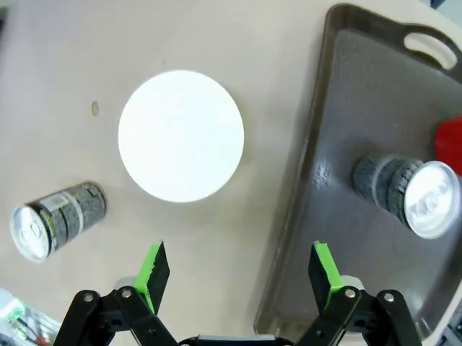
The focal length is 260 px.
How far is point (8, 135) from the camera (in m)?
0.287
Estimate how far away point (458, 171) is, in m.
0.208
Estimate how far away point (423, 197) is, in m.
0.141
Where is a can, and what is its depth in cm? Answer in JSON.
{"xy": [54, 220], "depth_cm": 19.0}
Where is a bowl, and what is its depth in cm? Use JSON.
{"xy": [181, 134], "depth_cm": 21.7}
